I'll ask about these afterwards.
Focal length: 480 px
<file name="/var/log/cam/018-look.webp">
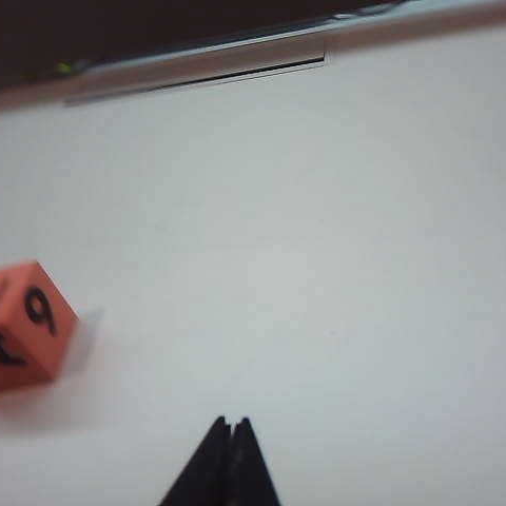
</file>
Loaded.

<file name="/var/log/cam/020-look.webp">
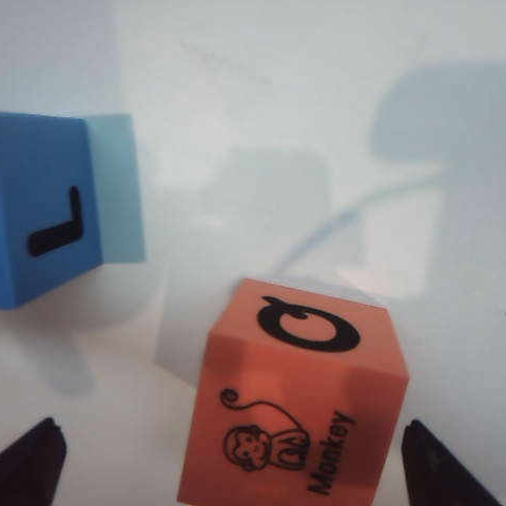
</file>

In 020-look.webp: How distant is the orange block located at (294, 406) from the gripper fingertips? Approximately 2.7 centimetres.
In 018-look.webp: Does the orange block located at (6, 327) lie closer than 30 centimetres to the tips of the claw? Yep
